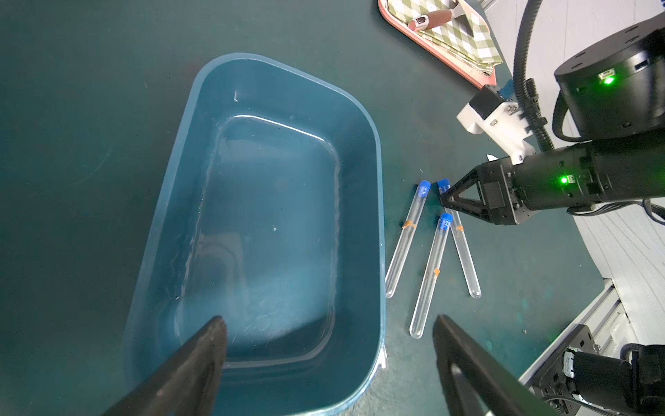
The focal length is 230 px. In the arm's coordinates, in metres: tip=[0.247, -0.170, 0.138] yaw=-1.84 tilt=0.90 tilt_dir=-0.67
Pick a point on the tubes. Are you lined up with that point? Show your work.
Tubes: at (429, 274)
Going straight down, the gripper lands at: (265, 309)
Offset right in the image ≈ 0.202 m
Offset up in the image ≈ 0.032 m
Image right, in the arm's axes = (cos(yaw), sin(yaw)) = (cos(-1.84), sin(-1.84)) = (-0.266, -0.964)
Image up, in the arm's axes = (-sin(yaw), cos(yaw)) = (0.964, -0.266)
Move = offset right × image right + offset up × image up = 0.202 × (-0.266, -0.964) + 0.032 × (0.964, -0.266) = (-0.023, -0.203) m
New position = tip + move = (0.247, -0.170) + (-0.023, -0.203) = (0.224, -0.373) m
Distance to move = √((-0.023)² + (-0.203)²) = 0.204 m
Lined up (within 0.02 m)? 0.204 ≥ 0.02, so no
